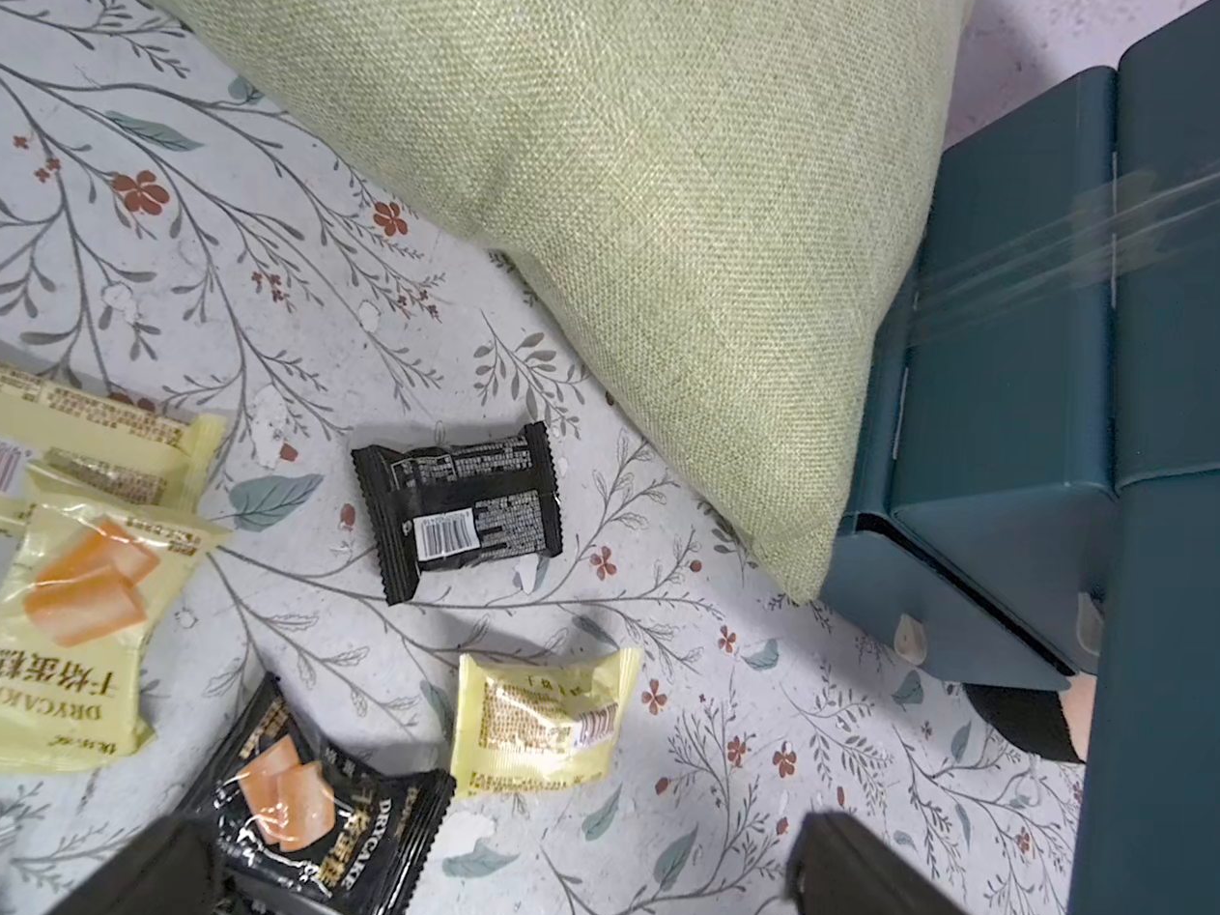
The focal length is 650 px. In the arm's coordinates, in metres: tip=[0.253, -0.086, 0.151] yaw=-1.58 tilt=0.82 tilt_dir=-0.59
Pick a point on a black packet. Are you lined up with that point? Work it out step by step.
Black packet: pixel (460, 504)
Spot straight below the gripper: (308, 723)
Gap right in the picture ≈ 0.050 m
Gap up in the picture ≈ 0.070 m
Picture right, in the arm's axes = (cos(yaw), sin(yaw)) = (cos(-1.58), sin(-1.58)) = (-0.009, -1.000)
Picture up, in the arm's axes = (-sin(yaw), cos(yaw)) = (1.000, -0.009)
Move = gap right × picture right + gap up × picture up = 0.050 × (-0.009, -1.000) + 0.070 × (1.000, -0.009) = (0.070, -0.051) m
New position = tip + move = (0.253, -0.086) + (0.070, -0.051) = (0.323, -0.137) m
Length of the move = √(0.070² + (-0.051)²) = 0.087 m
Lined up (within 0.02 m)? 0.087 ≥ 0.02, so no
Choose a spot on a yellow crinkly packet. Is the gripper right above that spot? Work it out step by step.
Yellow crinkly packet: pixel (47, 710)
Spot straight below the gripper: (308, 723)
Gap right in the picture ≈ -0.069 m
Gap up in the picture ≈ 0.009 m
Picture right, in the arm's axes = (cos(yaw), sin(yaw)) = (cos(-1.58), sin(-1.58)) = (-0.009, -1.000)
Picture up, in the arm's axes = (-sin(yaw), cos(yaw)) = (1.000, -0.009)
Move = gap right × picture right + gap up × picture up = -0.069 × (-0.009, -1.000) + 0.009 × (1.000, -0.009) = (0.010, 0.069) m
New position = tip + move = (0.253, -0.086) + (0.010, 0.069) = (0.263, -0.017) m
Length of the move = √(0.010² + 0.069²) = 0.070 m
Lined up (within 0.02 m)? 0.070 ≥ 0.02, so no
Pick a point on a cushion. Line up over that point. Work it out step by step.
Cushion: pixel (646, 94)
Spot straight below the gripper: (308, 723)
Gap right in the picture ≈ 0.059 m
Gap up in the picture ≈ 0.166 m
Picture right, in the arm's axes = (cos(yaw), sin(yaw)) = (cos(-1.58), sin(-1.58)) = (-0.009, -1.000)
Picture up, in the arm's axes = (-sin(yaw), cos(yaw)) = (1.000, -0.009)
Move = gap right × picture right + gap up × picture up = 0.059 × (-0.009, -1.000) + 0.166 × (1.000, -0.009) = (0.165, -0.060) m
New position = tip + move = (0.253, -0.086) + (0.165, -0.060) = (0.418, -0.146) m
Length of the move = √(0.165² + (-0.060)²) = 0.176 m
Lined up already (within 0.02 m)? 0.176 ≥ 0.02, so no
